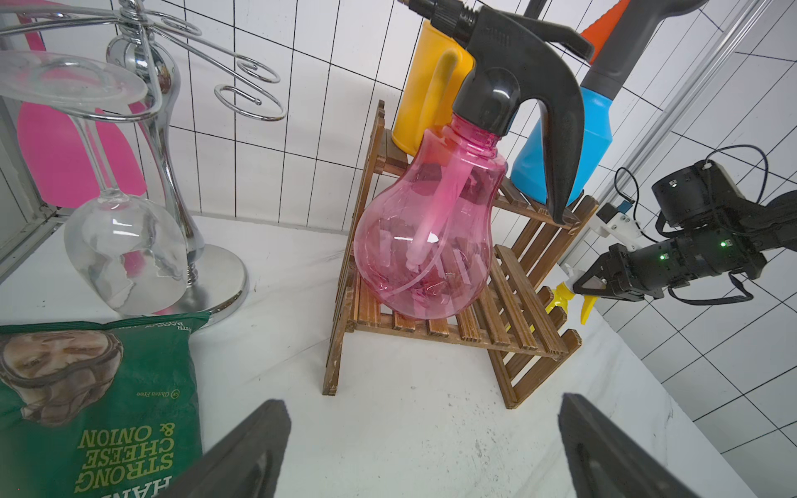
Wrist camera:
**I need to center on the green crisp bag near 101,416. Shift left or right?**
left

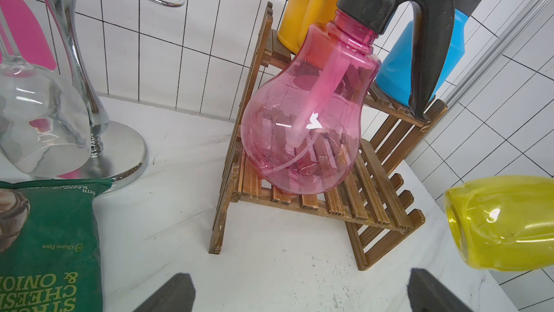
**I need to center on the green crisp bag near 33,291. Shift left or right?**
left

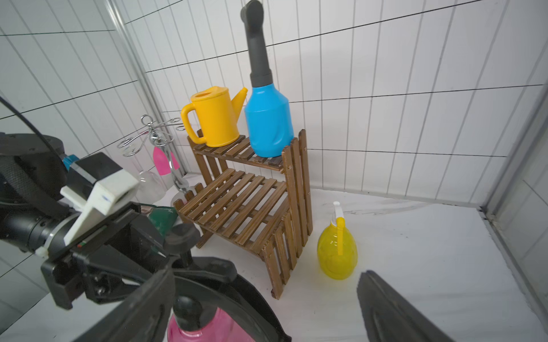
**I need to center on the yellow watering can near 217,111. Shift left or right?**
left

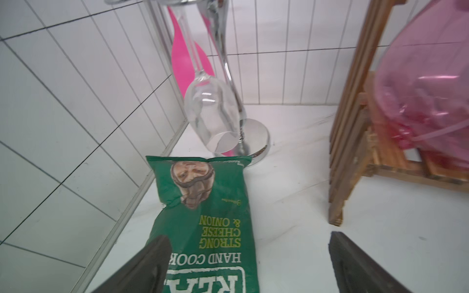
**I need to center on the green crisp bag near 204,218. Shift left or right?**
left

